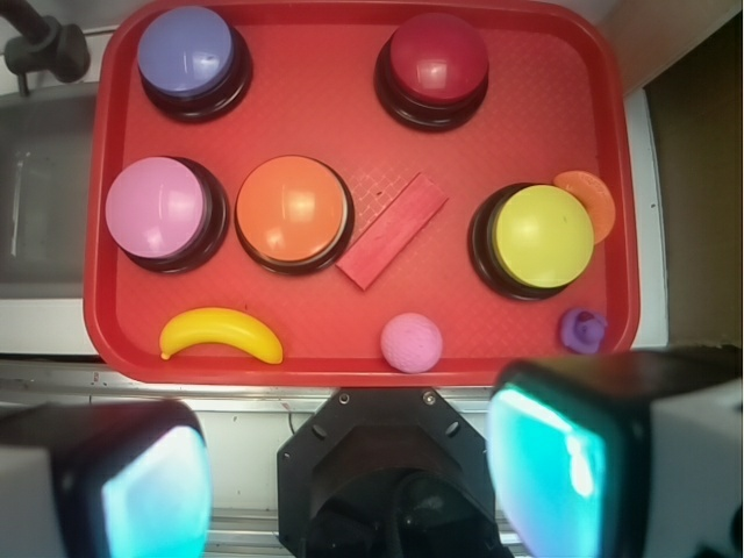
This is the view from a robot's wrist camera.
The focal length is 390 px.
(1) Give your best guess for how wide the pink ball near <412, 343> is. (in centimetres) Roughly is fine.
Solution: Approx. 4 centimetres
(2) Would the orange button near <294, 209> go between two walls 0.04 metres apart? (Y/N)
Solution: N
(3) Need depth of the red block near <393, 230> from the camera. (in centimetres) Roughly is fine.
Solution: Approx. 28 centimetres
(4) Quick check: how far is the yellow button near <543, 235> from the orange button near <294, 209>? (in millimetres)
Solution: Approx. 170 millimetres
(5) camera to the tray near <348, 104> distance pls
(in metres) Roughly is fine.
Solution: Approx. 0.30 metres
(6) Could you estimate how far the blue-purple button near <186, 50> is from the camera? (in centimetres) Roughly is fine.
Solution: Approx. 26 centimetres
